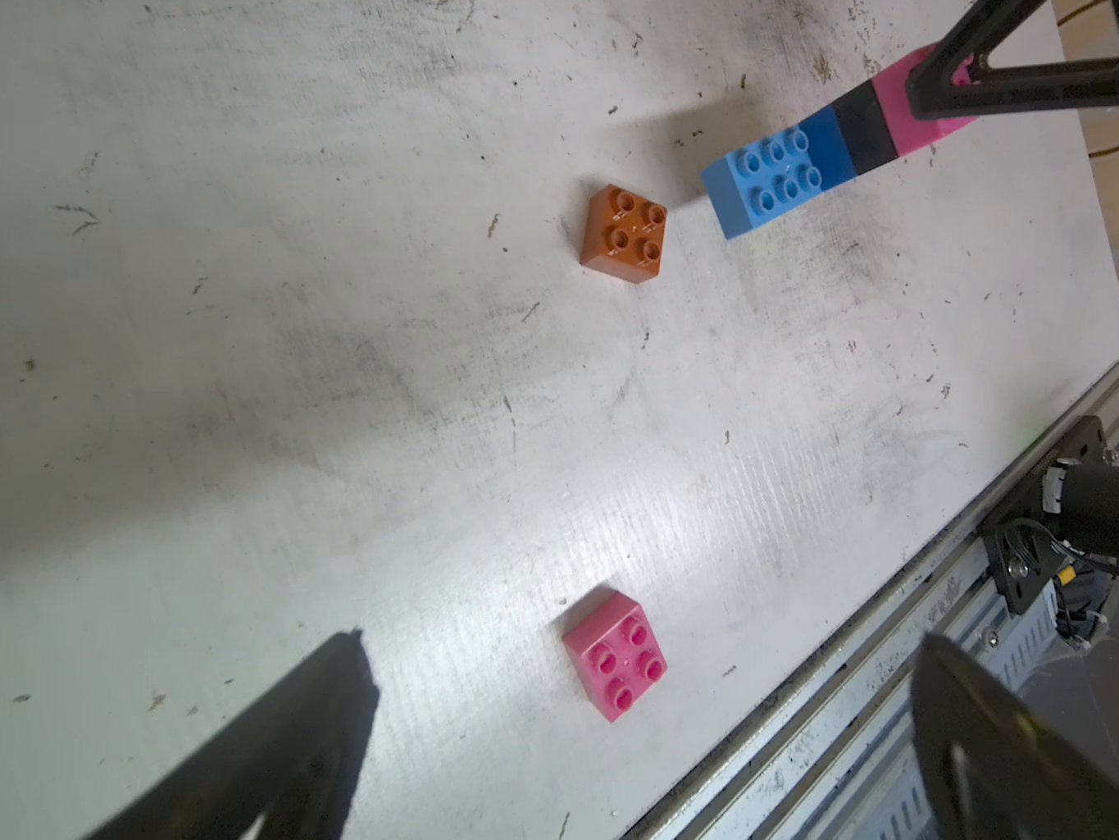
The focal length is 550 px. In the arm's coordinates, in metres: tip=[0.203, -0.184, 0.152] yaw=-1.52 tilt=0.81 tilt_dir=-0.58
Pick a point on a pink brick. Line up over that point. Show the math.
Pink brick: pixel (613, 649)
Where the gripper would land: (450, 542)
Gap right in the picture ≈ 0.063 m
Gap up in the picture ≈ -0.042 m
Picture right, in the arm's axes = (cos(yaw), sin(yaw)) = (cos(-1.52), sin(-1.52)) = (0.051, -0.999)
Picture up, in the arm's axes = (-sin(yaw), cos(yaw)) = (0.999, 0.051)
Move = gap right * picture right + gap up * picture up = 0.063 * (0.051, -0.999) + (-0.042) * (0.999, 0.051) = (-0.039, -0.065) m
New position = tip + move = (0.203, -0.184) + (-0.039, -0.065) = (0.164, -0.249) m
Length of the move = sqrt((-0.039)^2 + (-0.065)^2) = 0.076 m
Lined up before moving (within 0.02 m)? 0.076 >= 0.02, so no
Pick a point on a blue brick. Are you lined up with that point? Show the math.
Blue brick: pixel (766, 177)
Where the gripper would land: (450, 542)
Gap right in the picture ≈ 0.120 m
Gap up in the picture ≈ 0.147 m
Picture right, in the arm's axes = (cos(yaw), sin(yaw)) = (cos(-1.52), sin(-1.52)) = (0.051, -0.999)
Picture up, in the arm's axes = (-sin(yaw), cos(yaw)) = (0.999, 0.051)
Move = gap right * picture right + gap up * picture up = 0.120 * (0.051, -0.999) + 0.147 * (0.999, 0.051) = (0.153, -0.112) m
New position = tip + move = (0.203, -0.184) + (0.153, -0.112) = (0.356, -0.296) m
Length of the move = sqrt(0.153^2 + (-0.112)^2) = 0.190 m
Lined up (within 0.02 m)? 0.190 >= 0.02, so no
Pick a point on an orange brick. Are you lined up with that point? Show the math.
Orange brick: pixel (624, 235)
Where the gripper would land: (450, 542)
Gap right in the picture ≈ 0.061 m
Gap up in the picture ≈ 0.119 m
Picture right, in the arm's axes = (cos(yaw), sin(yaw)) = (cos(-1.52), sin(-1.52)) = (0.051, -0.999)
Picture up, in the arm's axes = (-sin(yaw), cos(yaw)) = (0.999, 0.051)
Move = gap right * picture right + gap up * picture up = 0.061 * (0.051, -0.999) + 0.119 * (0.999, 0.051) = (0.122, -0.055) m
New position = tip + move = (0.203, -0.184) + (0.122, -0.055) = (0.325, -0.239) m
Length of the move = sqrt(0.122^2 + (-0.055)^2) = 0.134 m
Lined up (within 0.02 m)? 0.134 >= 0.02, so no
